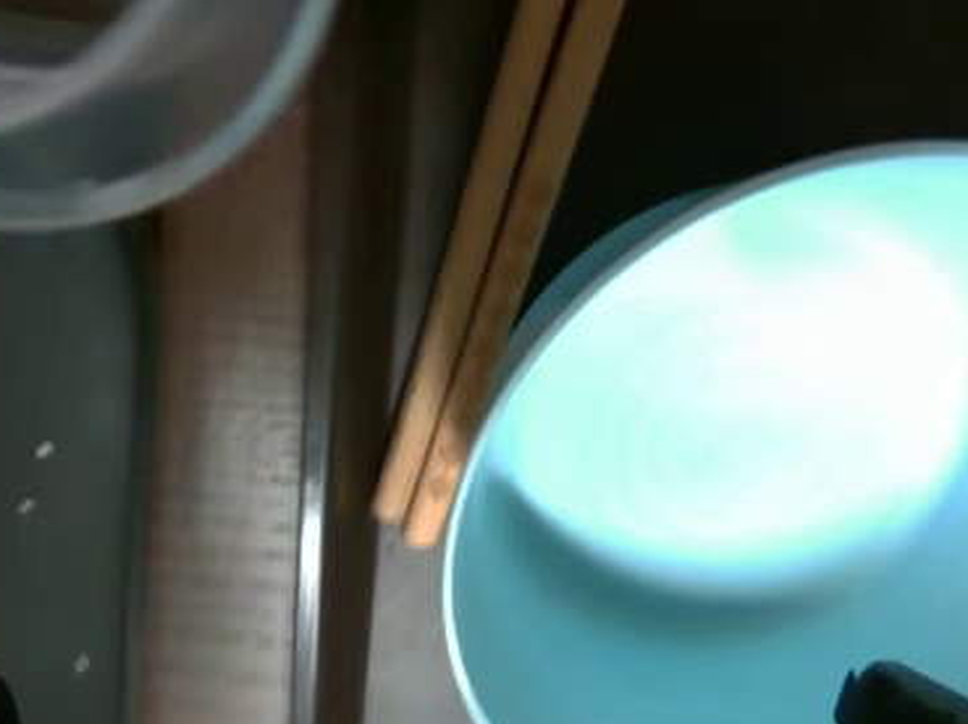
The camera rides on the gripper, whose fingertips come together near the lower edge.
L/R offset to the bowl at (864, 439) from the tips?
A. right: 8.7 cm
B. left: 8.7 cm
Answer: A
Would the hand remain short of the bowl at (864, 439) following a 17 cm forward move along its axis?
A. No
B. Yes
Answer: A
